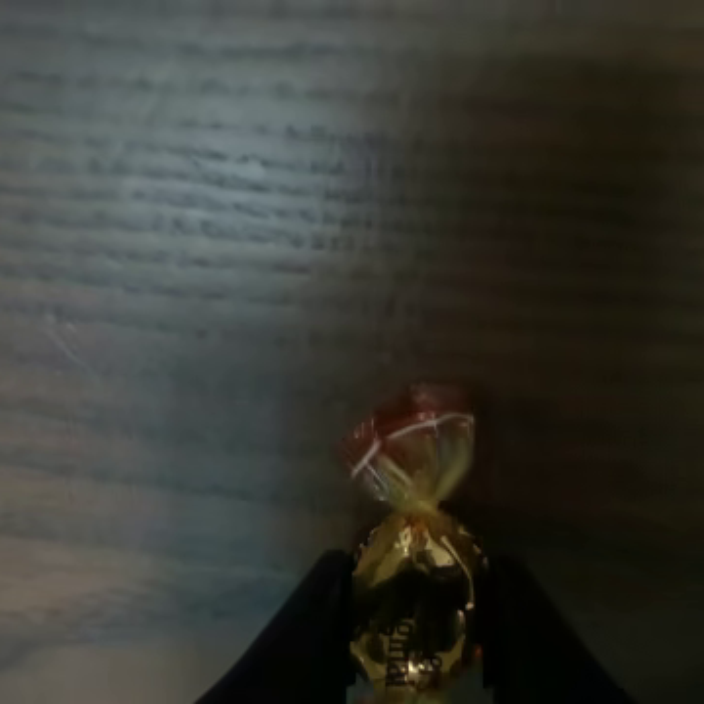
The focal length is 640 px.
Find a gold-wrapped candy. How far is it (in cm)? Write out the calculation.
Location: (411, 446)
Opposite edges: (363, 544), (476, 541)
Size in pixels = √((476 - 363)² + (544 - 541)²) = 113 px
Physical size ≈ 1.6 cm
Depth = focal length · physical size / size in pixels = 640 · 1.6 / 113 = 9.1 cm
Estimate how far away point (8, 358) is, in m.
0.095
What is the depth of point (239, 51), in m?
0.085
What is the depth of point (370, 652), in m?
0.068
